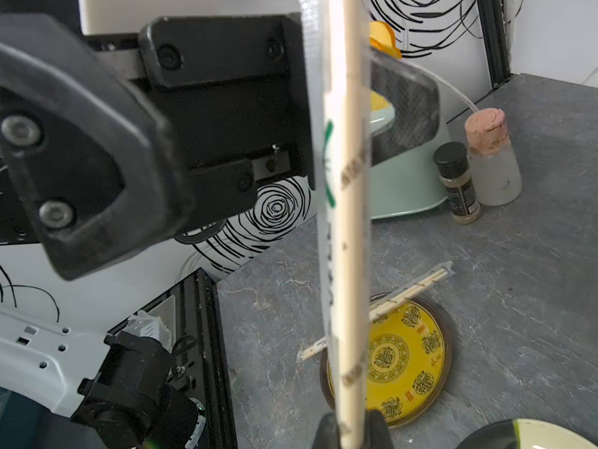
Operator: Okay, the spot at <187, 73> versus the spot at <491, 425>: which one's closer to the camera?
Robot: The spot at <187, 73>.
Operator: Check whether the spot at <364, 255> lies at a greater depth than the spot at <484, 357>. (Y/N)
Robot: N.
Operator: Distance from camera to the spot at <513, 205> minus distance to the spot at <34, 134>: what is it?
Robot: About 34.9 centimeters.
Operator: What depth would a depth sensor at the camera report for the spot at <518, 151>?
Robot: About 51.2 centimeters.
